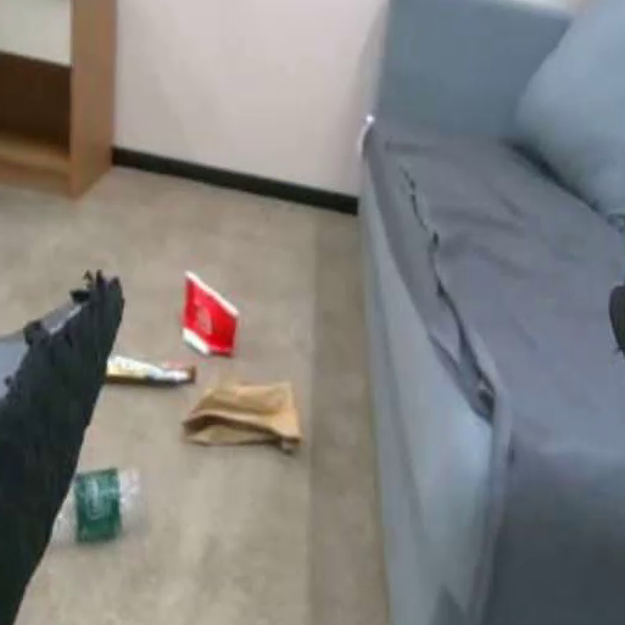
- Determine the physical width of the green label. Roughly is fine. Write numbers in words.
- Two inches.
- Estimate the camera's range to the green label. Roughly is fine. Write numbers in words.
- Twenty-nine inches.
